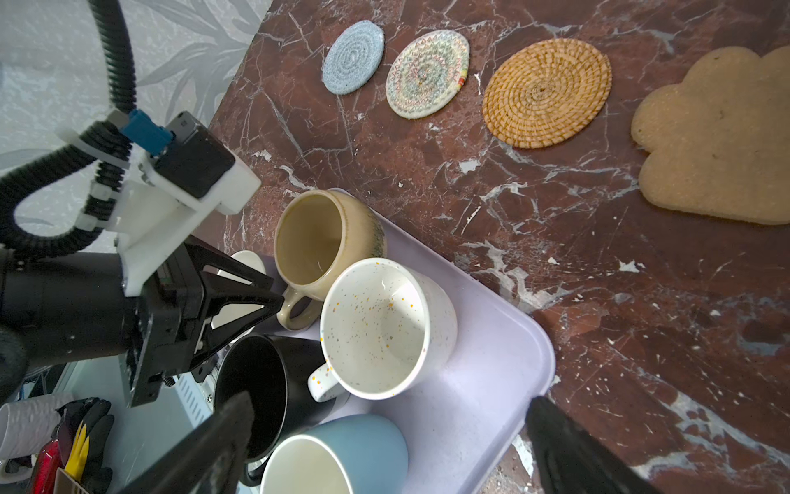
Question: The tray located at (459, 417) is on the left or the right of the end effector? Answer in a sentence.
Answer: From the hand's current position, the tray located at (459, 417) is to the right.

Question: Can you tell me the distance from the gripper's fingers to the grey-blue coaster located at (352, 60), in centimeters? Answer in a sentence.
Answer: The gap between the jaw tips and the grey-blue coaster located at (352, 60) is about 43.3 cm.

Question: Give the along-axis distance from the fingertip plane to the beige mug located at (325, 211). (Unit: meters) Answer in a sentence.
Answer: Along the gripper's pointing direction, the beige mug located at (325, 211) lies ahead of the fingertips by 0.200 m.

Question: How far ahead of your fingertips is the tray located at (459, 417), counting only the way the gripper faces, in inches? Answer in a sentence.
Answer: The forward distance from the fingertips along the gripper's axis to the tray located at (459, 417) is 3.6 in.

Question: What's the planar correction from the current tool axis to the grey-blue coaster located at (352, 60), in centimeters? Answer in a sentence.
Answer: The alignment correction needed for the grey-blue coaster located at (352, 60) in the gripper's own frame is 4.0 cm to the left and 13.3 cm up.

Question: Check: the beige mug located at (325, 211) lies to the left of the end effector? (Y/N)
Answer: Y

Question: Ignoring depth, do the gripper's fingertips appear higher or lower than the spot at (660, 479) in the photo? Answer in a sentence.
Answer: The gripper's fingertips are higher in the photo.

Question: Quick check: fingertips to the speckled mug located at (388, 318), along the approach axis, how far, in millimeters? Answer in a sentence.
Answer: Looking down the gripper's axis, the fingertips are behind the speckled mug located at (388, 318) by 164 mm.

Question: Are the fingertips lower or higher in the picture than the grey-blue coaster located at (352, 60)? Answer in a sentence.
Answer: The fingertips are lower in the picture.

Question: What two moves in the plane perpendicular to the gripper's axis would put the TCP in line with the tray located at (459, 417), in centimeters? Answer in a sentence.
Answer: The sideways and vertical offset from the gripper's axis to the tray located at (459, 417) is 6.7 cm to the right and 14.3 cm down.

